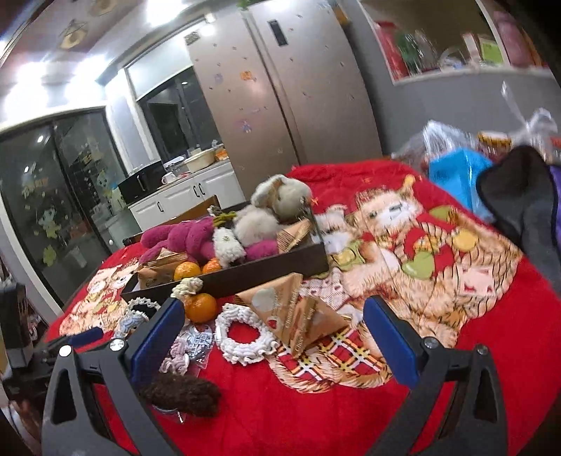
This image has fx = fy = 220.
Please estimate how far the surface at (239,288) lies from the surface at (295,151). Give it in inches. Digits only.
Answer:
42.2
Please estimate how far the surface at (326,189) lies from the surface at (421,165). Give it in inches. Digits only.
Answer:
8.6
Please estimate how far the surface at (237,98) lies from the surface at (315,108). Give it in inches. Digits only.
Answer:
17.1
